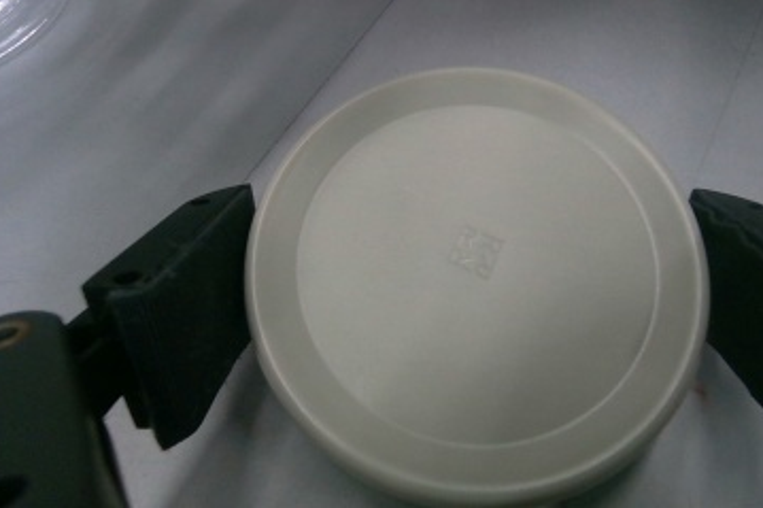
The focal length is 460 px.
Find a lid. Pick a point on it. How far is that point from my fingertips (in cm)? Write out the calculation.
Where the fingertips would meet: pixel (460, 233), depth ≈ 10.8 cm
Lid: pixel (475, 268), depth ≈ 7.9 cm
Ahead = object depth − fingertip depth = 7.9 − 10.8 = -2.9 cm
Right of the fingertips ≈ 0.1 cm
Down from the fingertips ≈ 0.7 cm
Straight-line distance = √(ahead² + right² + down²) = √((-2.9)² + 0.1² + 0.7²) = 3.0 cm
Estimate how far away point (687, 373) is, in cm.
6.9
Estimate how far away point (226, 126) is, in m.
0.112
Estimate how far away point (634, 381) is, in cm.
7.0
